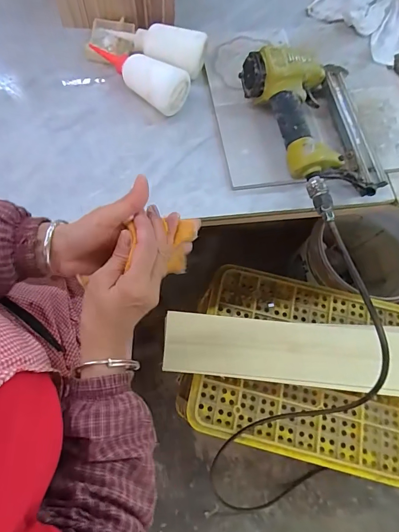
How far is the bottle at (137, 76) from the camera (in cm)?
52.4
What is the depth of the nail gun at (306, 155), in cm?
48.3
